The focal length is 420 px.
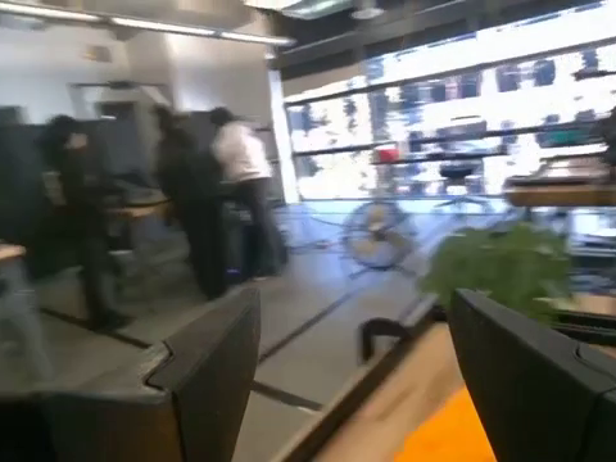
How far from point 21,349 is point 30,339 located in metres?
0.372

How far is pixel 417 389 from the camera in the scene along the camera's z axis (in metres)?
0.592

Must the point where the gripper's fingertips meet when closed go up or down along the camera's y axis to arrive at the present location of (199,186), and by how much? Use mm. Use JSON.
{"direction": "up", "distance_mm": 360}

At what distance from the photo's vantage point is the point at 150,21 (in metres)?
4.213

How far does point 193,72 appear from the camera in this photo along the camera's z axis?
15.434ft

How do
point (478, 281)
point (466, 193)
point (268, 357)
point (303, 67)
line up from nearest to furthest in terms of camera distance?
point (478, 281) → point (268, 357) → point (466, 193) → point (303, 67)

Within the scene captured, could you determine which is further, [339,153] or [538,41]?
[339,153]

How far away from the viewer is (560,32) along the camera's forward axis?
3459 millimetres

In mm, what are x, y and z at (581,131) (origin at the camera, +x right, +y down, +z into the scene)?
(1337, -486, 1961)

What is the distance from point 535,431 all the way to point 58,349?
11.703 ft

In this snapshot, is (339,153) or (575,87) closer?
(575,87)

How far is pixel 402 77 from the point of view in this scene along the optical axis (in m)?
4.351

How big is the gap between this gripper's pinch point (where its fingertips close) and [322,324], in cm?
272.2

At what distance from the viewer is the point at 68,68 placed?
421.7 cm

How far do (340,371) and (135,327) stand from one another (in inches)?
70.38

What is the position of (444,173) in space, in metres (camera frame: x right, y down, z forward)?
(1.356, -0.565, 4.070)

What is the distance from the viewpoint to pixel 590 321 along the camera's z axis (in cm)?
65.9

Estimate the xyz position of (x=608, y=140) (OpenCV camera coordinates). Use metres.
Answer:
(1.228, -0.369, 1.633)

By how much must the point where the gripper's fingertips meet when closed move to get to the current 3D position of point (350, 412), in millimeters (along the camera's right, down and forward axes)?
(44, 228, 453)

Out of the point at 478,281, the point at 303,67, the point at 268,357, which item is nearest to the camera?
the point at 478,281

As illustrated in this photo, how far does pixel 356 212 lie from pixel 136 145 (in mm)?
2292

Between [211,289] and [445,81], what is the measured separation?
9.844 ft

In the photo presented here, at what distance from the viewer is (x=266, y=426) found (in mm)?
1849

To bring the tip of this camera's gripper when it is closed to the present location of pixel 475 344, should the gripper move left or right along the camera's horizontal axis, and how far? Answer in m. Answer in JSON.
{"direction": "right", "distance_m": 0.022}

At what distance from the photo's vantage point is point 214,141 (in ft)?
11.060

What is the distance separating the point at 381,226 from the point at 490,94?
1.698m

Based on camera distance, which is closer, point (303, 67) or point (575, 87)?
point (575, 87)
